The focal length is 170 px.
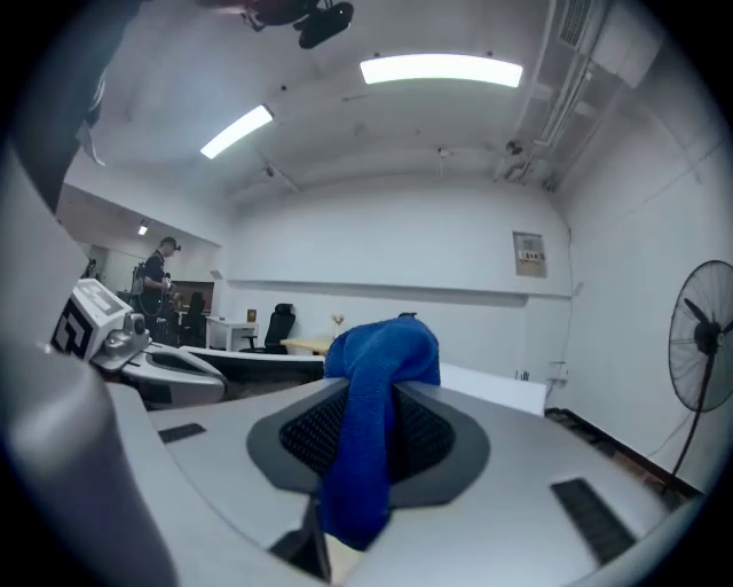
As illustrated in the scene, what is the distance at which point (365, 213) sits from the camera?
87.35 inches

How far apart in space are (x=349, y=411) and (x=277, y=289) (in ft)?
9.535

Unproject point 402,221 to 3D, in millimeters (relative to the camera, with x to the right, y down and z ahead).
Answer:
(423, -932, 2069)

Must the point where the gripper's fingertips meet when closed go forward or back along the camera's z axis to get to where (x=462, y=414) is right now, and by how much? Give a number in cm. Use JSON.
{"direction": "back", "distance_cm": 5.1}

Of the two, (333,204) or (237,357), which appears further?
(333,204)

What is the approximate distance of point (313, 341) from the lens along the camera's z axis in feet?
6.900

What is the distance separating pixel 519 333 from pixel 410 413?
2.376 m

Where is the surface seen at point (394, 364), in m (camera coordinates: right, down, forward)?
(0.015, 0.041, 0.099)

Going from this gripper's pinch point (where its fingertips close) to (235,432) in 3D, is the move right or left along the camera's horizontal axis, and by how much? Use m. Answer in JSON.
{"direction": "left", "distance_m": 0.036}

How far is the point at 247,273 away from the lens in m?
2.764

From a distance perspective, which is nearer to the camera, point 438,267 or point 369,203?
point 438,267

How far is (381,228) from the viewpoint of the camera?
2.135 meters

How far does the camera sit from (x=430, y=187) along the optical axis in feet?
6.609

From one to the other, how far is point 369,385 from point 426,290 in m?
2.011

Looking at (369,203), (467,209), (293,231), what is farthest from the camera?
(293,231)

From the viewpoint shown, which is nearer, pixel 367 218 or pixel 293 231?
pixel 367 218

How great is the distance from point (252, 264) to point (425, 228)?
9.520ft

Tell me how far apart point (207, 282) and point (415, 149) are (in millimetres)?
4463

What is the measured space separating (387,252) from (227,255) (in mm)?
3412

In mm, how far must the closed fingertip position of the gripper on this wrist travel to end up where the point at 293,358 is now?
340

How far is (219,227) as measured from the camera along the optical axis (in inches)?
109.38

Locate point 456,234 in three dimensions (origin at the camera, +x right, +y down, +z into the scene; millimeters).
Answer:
(1045, -732, 1882)

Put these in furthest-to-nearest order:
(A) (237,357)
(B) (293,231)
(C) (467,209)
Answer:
(B) (293,231) → (C) (467,209) → (A) (237,357)

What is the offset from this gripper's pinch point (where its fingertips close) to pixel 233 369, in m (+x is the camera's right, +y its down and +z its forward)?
(-0.304, 0.117, 0.212)

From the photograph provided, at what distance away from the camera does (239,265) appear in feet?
9.375

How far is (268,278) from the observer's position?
8.521 ft

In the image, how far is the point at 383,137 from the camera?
1.752 m
